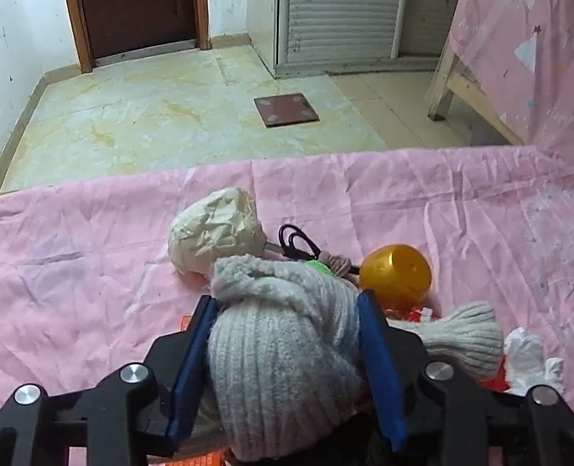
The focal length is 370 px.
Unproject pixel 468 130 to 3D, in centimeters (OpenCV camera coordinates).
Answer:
(90.9, -49.9, 162.7)

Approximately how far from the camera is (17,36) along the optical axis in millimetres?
1492

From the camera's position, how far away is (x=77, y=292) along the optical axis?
197mm

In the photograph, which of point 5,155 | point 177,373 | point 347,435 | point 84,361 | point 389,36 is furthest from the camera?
point 389,36

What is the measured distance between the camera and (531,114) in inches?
44.65

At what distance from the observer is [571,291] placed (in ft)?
0.680

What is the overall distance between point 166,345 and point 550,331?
22.9 cm

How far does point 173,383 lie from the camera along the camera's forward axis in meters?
0.077

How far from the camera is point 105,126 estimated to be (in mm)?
1617

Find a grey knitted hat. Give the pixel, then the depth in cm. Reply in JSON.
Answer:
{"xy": [284, 374], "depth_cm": 9.2}

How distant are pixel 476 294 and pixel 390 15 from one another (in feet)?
6.911

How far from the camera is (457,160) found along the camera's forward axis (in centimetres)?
27.8

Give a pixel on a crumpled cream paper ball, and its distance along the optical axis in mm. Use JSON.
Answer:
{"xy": [215, 236], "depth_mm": 192}

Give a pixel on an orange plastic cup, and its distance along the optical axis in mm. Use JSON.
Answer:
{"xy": [398, 276], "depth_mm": 187}

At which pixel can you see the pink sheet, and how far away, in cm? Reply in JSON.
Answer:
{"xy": [56, 284], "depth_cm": 19.9}

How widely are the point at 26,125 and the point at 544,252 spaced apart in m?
2.272

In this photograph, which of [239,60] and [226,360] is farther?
[239,60]

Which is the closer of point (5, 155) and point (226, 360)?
point (226, 360)

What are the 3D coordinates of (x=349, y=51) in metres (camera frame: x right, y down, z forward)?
(0.367, -1.048, 1.934)

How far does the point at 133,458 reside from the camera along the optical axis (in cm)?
5.3

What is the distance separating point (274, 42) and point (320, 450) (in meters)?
2.003
